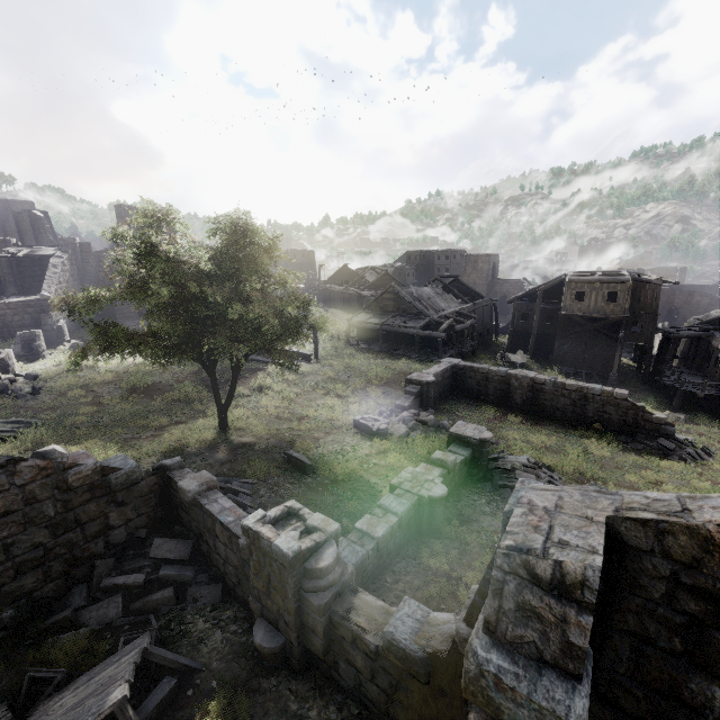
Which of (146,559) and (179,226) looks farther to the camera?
(179,226)

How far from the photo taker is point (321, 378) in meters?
24.9

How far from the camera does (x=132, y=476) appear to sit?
28.6 ft

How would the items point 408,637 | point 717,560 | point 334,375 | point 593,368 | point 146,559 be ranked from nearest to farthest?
1. point 717,560
2. point 408,637
3. point 146,559
4. point 334,375
5. point 593,368

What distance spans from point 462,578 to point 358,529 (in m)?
2.91

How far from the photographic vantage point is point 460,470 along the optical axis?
1391 cm

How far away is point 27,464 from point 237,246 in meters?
9.99

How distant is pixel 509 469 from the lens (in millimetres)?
14688

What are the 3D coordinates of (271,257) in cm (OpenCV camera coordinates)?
(-362, -422, 1477)

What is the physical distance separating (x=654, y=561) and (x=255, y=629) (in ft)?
22.2

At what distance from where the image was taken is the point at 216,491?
9211 mm

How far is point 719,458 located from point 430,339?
71.5 ft

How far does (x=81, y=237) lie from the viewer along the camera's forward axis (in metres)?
61.4

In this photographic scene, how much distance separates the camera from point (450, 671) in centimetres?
488

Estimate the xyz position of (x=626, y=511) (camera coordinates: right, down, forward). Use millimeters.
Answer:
(2480, 1410, 3355)

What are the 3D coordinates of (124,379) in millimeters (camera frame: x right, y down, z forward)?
(-13063, 1091, 19953)

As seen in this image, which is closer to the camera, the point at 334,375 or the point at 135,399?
the point at 135,399

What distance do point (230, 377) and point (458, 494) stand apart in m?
15.9

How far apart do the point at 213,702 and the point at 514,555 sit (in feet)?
20.5

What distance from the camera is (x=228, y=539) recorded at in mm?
8047

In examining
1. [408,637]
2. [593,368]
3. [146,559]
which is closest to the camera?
[408,637]

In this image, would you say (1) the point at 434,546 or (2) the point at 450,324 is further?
(2) the point at 450,324

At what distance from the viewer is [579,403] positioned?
69.4 feet
